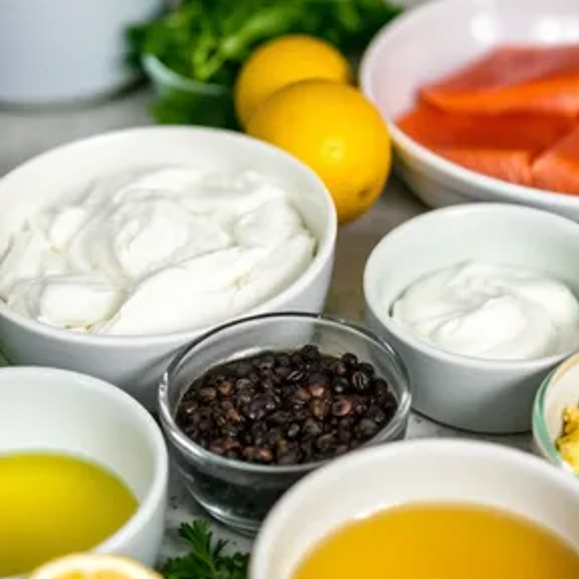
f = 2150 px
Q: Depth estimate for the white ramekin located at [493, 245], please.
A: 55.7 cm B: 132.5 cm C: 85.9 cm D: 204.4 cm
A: C
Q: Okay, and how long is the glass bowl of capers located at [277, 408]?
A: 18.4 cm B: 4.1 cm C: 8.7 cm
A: C
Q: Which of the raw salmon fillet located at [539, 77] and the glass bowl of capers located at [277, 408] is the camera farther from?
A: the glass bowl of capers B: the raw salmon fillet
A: B
